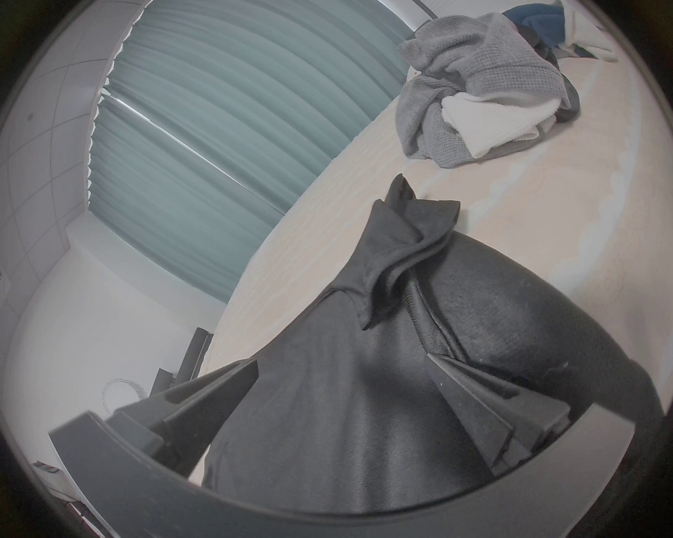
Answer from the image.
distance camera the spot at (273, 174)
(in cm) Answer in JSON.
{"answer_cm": 125.8}
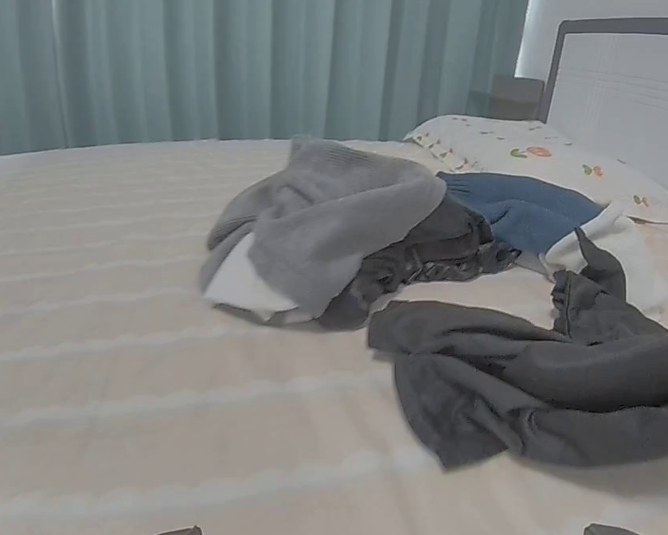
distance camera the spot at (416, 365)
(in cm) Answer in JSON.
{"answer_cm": 27.8}
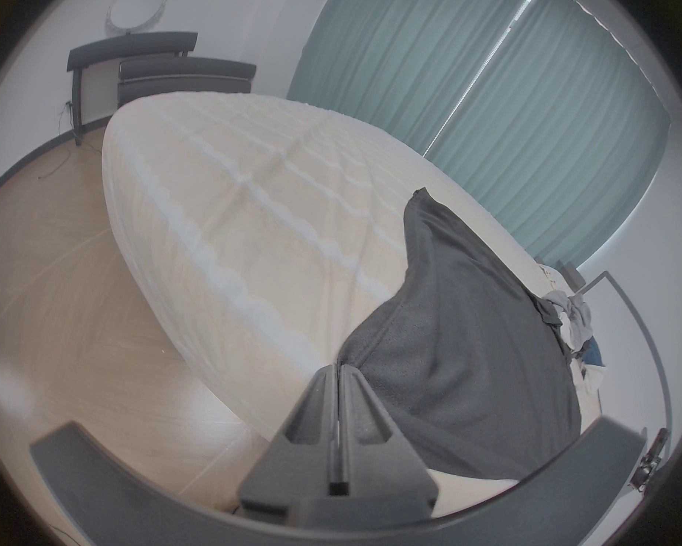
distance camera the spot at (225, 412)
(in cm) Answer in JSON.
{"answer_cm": 32.4}
